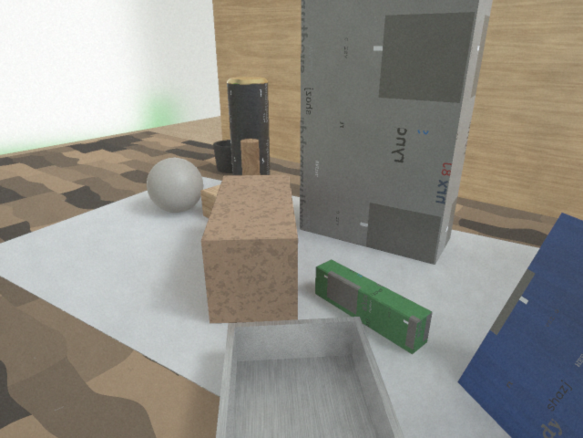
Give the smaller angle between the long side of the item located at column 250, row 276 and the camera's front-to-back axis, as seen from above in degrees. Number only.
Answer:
3
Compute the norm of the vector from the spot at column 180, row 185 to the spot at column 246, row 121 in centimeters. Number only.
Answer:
14.2
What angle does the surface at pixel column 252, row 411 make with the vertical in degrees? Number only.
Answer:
90
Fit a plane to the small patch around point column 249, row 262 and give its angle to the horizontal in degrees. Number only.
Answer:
90
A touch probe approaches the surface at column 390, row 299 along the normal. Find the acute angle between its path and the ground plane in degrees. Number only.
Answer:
89
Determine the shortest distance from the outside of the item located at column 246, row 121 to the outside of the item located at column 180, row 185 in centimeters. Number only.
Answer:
8.6
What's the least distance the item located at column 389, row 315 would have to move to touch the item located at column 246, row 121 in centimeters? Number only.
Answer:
26.5
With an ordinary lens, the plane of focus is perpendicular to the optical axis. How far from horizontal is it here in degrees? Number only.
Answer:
66
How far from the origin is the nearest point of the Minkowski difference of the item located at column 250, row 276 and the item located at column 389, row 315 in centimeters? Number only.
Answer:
1.5
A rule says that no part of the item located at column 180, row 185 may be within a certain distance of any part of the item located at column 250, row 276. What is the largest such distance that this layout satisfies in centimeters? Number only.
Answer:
6.8
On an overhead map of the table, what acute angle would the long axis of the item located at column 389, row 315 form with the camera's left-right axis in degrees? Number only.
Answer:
49
